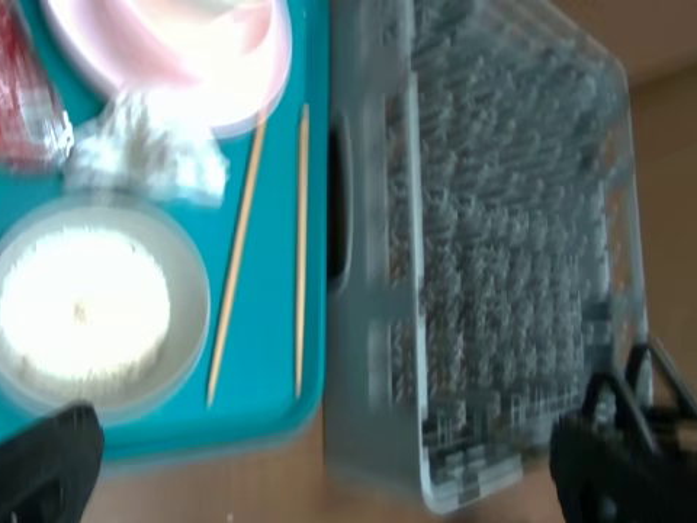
**After spinning the image a full circle, would the pink plate at (118, 64) lie right or left of centre?**
Left

**If the red snack wrapper were moved to the other side of the white tissue wad, which way would it travel in the picture, left or right?**
Right

**If the white tissue wad is the target, is a rightward correction in the camera view the wrong move?**
Yes

**Camera's-eye view: which sideways move, left or right, would carry the gripper clear of the red snack wrapper?**
Right

